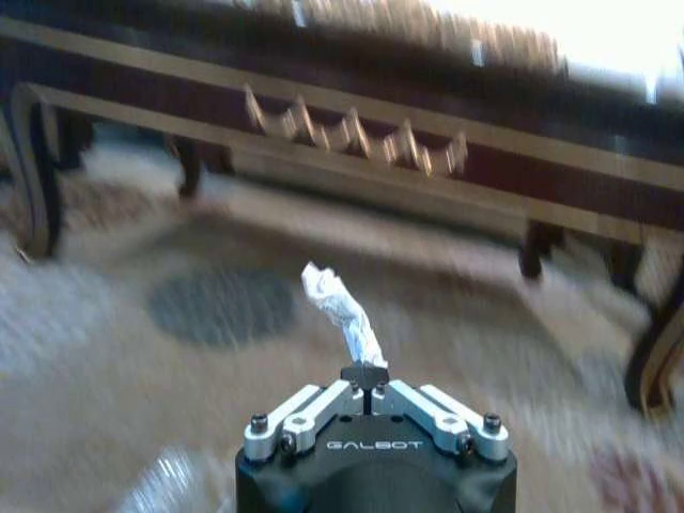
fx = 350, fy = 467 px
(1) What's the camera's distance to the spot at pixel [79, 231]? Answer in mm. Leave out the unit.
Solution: 1039
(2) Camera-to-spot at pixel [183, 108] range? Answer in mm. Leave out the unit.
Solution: 734
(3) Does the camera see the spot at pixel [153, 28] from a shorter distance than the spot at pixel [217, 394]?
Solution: no
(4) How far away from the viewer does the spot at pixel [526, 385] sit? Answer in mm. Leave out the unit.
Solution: 800
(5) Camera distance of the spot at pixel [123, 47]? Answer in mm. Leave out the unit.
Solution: 718
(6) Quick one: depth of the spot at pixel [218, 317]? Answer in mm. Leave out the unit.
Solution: 807
